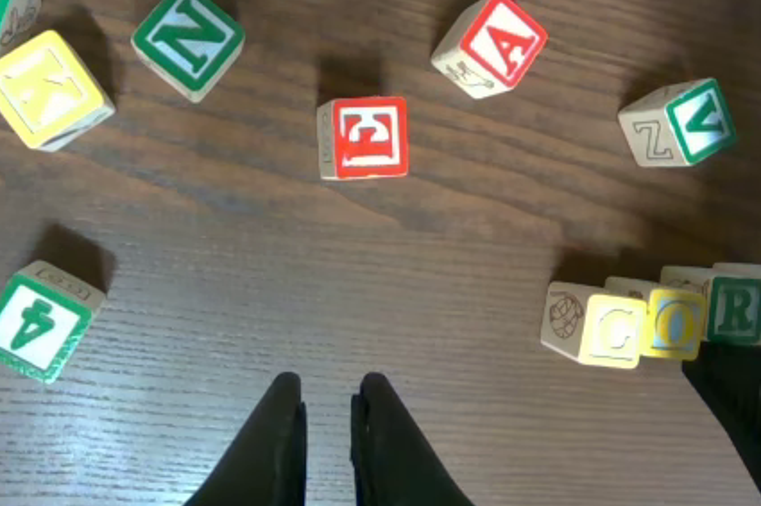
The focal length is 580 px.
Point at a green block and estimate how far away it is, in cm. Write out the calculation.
Pixel: (701, 118)
Edges: (686, 92), (716, 151)
Size in the image = sqrt((716 - 686)^2 + (151 - 92)^2) = 66 px
True size: about 3.0 cm
Depth = focal length * true size / size in the image = 580 * 3.0 / 66 = 26.4 cm
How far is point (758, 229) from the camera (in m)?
0.30
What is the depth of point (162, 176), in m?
0.23
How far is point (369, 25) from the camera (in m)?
0.25
